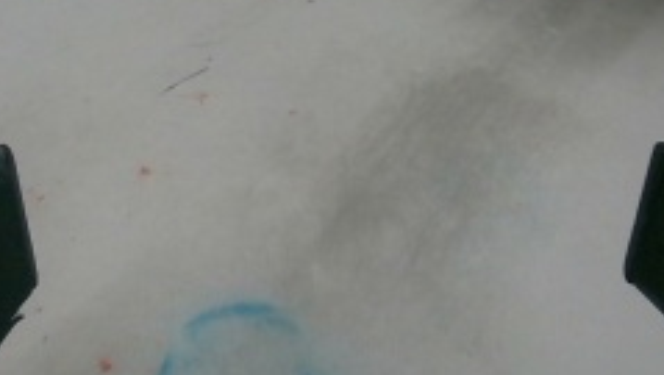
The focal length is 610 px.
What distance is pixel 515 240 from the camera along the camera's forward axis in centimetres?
22.8

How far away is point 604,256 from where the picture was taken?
0.226 meters

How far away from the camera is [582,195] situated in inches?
9.61

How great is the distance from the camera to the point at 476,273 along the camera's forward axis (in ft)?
0.712

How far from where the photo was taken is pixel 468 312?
0.680 feet

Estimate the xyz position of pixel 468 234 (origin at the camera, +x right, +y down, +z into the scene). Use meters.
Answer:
(0.050, 0.018, 0.228)

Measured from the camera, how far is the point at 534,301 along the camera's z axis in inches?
8.34

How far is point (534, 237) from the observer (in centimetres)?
22.9

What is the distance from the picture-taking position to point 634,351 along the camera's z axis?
202mm

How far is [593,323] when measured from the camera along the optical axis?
208mm
